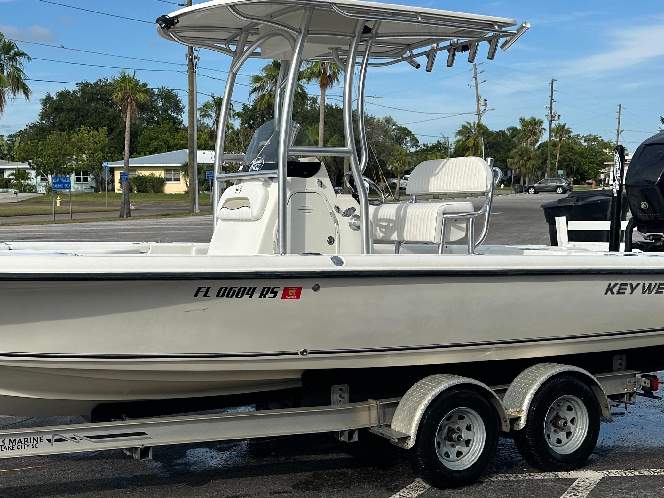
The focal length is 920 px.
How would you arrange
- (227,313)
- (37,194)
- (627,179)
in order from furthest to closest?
(37,194) → (627,179) → (227,313)

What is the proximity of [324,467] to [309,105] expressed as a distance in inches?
85.6

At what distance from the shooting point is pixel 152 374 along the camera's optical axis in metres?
4.39

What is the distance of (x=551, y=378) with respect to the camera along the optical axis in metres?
5.38

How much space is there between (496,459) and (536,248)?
180 cm

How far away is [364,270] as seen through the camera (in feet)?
14.9

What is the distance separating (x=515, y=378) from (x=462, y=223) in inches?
37.7

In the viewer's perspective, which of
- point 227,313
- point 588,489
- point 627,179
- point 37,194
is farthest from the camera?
point 37,194

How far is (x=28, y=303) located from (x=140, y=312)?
1.66 feet

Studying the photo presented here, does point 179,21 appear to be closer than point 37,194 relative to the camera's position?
Yes

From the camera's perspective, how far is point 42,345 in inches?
162

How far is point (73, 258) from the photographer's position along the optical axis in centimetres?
397

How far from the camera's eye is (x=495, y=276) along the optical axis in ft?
16.3

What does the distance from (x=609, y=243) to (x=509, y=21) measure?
2.07m

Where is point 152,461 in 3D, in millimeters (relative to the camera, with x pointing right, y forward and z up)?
(-1099, 5567, -1299)

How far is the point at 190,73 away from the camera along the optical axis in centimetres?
4313

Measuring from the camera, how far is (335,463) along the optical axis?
5.59 m

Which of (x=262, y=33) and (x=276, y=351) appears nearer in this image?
(x=276, y=351)

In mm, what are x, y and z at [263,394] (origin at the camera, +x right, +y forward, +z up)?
(-383, 5065, -800)

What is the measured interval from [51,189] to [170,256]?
2516 inches

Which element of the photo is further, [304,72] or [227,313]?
[304,72]

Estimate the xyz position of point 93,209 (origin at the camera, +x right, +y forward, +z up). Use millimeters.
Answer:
(-13149, 49689, 2152)

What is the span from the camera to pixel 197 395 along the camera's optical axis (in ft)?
15.7
